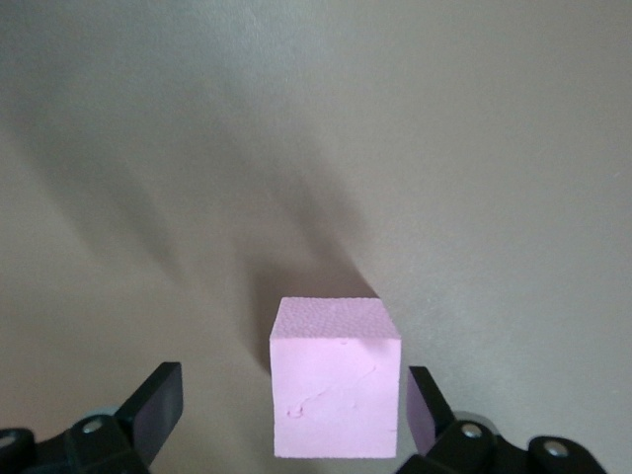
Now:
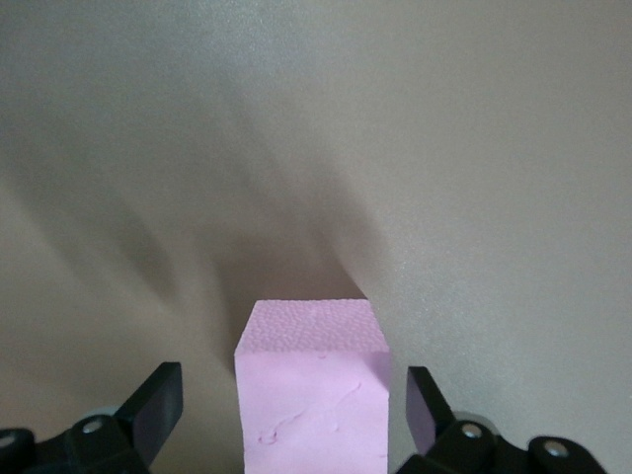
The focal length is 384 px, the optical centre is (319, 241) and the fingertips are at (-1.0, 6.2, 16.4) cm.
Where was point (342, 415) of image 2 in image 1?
[359, 393]
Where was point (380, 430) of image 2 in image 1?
[391, 407]
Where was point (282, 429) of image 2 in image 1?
[308, 404]
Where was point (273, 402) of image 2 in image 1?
[300, 381]
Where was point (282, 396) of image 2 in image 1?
[309, 376]
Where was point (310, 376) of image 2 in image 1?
[332, 360]
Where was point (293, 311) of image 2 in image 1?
[315, 306]
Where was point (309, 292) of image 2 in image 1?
[328, 291]
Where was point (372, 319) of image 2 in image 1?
[385, 314]
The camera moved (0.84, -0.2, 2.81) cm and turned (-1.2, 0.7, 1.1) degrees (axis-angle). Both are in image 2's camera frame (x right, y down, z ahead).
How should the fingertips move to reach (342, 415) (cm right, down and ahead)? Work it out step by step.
In image 1: (359, 393)
Lens distortion: small
Corrected for the turn = (359, 393) rotated by (1.2, -0.7, -1.1) degrees = (357, 383)
Parallax in y = 383 − 415 = -32 px
Pixels from centre = 383 − 241 = 142 px
Depth = (focal length × move down − pixels from centre × move ahead) / parallax = (384 × (-0.2) − 142 × 2.81) / (-32) = (-76.8 − 399.02) / (-32) = -475.82 / (-32) = 14.9 cm
Right of the camera = (x − centre x) × depth / focal length = (342 − 319) × 14.9 / 384 = 0.9 cm
Down from the camera = (y − centre y) × depth / focal length = (415 − 241) × 14.9 / 384 = 6.8 cm
Offset = (right, down, depth) − fingertips = (0.9, 6.8, 14.9) − (-1.0, 6.2, 16.4) = (1.9, 0.6, -1.5) cm
Is that point where the fingertips would close? yes
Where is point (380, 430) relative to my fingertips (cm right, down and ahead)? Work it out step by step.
In image 1: (391, 407)
Lens distortion: small
Corrected for the turn = (391, 407) rotated by (1.2, -0.7, -1.1) degrees = (389, 396)
Parallax in y = 396 − 430 = -34 px
Pixels from centre = 396 − 241 = 155 px
Depth = (focal length × move down − pixels from centre × move ahead) / parallax = (384 × (-0.2) − 155 × 2.81) / (-34) = (-76.8 − 435.55) / (-34) = -512.35 / (-34) = 15.1 cm
Right of the camera = (x − centre x) × depth / focal length = (380 − 319) × 15.1 / 384 = 2.4 cm
Down from the camera = (y − centre y) × depth / focal length = (430 − 241) × 15.1 / 384 = 7.4 cm
Offset = (right, down, depth) − fingertips = (2.4, 7.4, 15.1) − (-1.0, 6.2, 16.4) = (3.4, 1.2, -1.3) cm
Is that point where the fingertips would close? maybe
